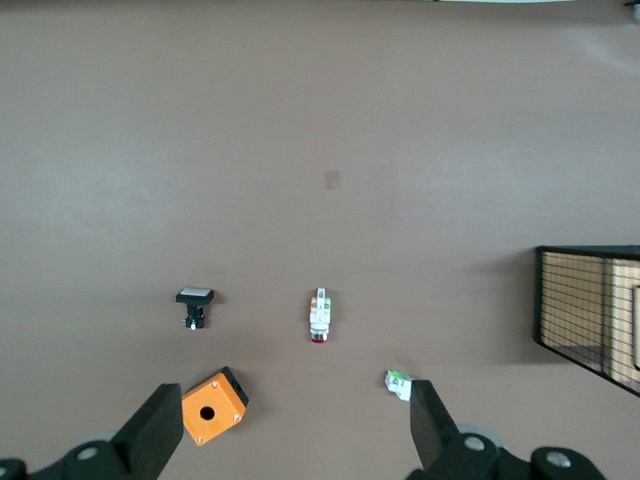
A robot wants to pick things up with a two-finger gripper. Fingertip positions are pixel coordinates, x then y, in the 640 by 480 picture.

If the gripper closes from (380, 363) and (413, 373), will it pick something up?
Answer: No

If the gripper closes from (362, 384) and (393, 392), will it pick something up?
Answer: No

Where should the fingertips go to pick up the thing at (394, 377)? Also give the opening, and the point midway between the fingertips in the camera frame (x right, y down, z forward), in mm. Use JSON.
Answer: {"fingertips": [[380, 386], [410, 373]], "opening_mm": 52, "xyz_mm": [116, 216, 614]}

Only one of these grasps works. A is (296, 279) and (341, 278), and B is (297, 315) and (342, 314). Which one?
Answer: B

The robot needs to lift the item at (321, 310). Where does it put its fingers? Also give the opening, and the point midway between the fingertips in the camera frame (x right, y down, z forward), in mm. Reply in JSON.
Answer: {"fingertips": [[304, 313], [335, 314]], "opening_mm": 48, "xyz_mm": [-5, 110, 609]}

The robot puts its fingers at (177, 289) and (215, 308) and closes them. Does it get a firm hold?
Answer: Yes

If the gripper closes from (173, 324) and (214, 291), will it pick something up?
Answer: No

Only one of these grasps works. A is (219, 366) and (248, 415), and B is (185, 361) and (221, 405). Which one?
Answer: A

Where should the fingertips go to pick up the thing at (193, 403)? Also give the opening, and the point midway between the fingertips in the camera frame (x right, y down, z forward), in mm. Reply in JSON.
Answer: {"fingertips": [[211, 370], [248, 413]], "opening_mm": 87, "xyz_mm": [-142, 226, 590]}

